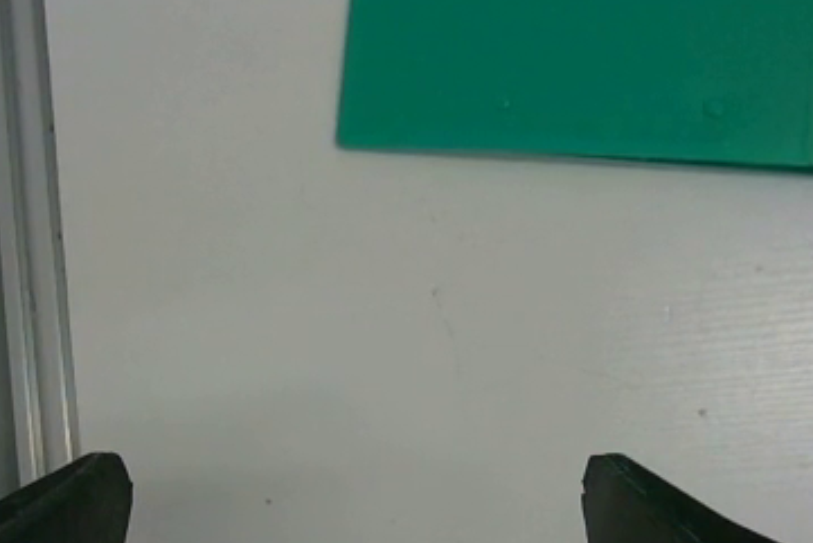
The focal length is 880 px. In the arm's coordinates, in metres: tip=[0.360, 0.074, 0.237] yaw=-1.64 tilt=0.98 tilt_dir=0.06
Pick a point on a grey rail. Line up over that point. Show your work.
Grey rail: pixel (32, 276)
Where the gripper would land: (476, 457)
Error right in the image ≈ -0.224 m
Error up in the image ≈ 0.092 m
Image right, in the arm's axes = (cos(yaw), sin(yaw)) = (cos(-1.64), sin(-1.64)) = (-0.069, -0.998)
Image up, in the arm's axes = (-sin(yaw), cos(yaw)) = (0.998, -0.069)
Move = error right · image right + error up · image up = -0.224 · (-0.069, -0.998) + 0.092 · (0.998, -0.069) = (0.107, 0.217) m
New position = tip + move = (0.360, 0.074) + (0.107, 0.217) = (0.467, 0.291) m
Length of the move = √(0.107² + 0.217²) = 0.242 m
Lined up to begin with (within 0.02 m)? 0.242 ≥ 0.02, so no
